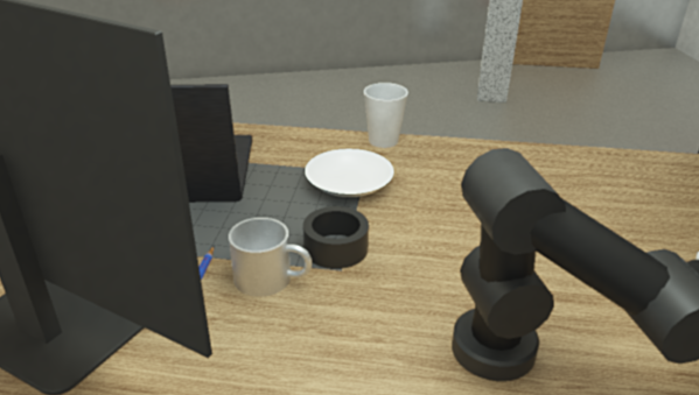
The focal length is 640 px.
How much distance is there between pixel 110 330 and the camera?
0.852 m

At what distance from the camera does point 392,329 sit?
87.5 cm

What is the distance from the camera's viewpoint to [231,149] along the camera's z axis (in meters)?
1.069

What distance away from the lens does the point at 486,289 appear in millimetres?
749

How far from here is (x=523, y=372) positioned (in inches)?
31.33

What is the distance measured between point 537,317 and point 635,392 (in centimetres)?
16.5

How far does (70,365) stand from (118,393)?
0.257ft

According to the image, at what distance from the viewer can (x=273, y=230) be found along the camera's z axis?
0.959 metres

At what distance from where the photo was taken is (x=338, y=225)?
41.25 inches

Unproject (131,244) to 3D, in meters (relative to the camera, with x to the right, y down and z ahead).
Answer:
(-0.226, 0.048, 0.661)

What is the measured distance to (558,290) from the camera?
0.948 metres

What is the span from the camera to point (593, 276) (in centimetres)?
67.4

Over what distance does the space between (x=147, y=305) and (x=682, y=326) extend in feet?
1.817

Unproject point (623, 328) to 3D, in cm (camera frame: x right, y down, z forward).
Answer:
(37.6, 17.9, 88.3)

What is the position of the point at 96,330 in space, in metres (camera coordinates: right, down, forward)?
(-0.340, 0.179, 0.852)
